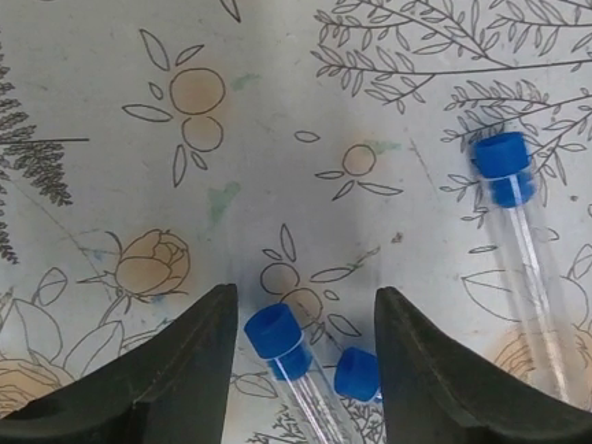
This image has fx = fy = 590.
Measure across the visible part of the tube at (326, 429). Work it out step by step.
Actual size ≈ 1.3 cm
Endpoints: (307, 441), (349, 417)
Size in the image = √((349 − 307)² + (441 − 417)²) = 48 px
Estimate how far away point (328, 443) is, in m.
0.165
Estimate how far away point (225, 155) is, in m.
0.144
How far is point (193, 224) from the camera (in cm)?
14.7
